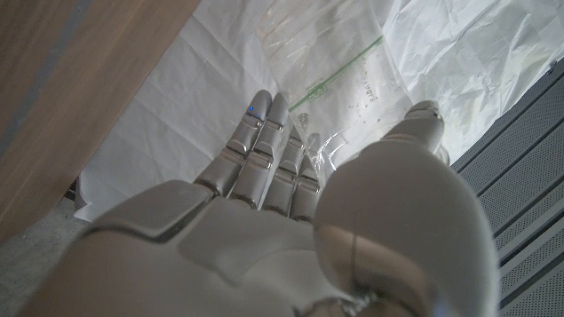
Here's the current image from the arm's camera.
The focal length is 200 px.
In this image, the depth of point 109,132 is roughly 55.2 cm.
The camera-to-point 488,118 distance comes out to 63.1 cm.
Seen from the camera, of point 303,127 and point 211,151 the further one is point 211,151.
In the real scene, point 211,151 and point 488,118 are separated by 88.1 cm, point to point.
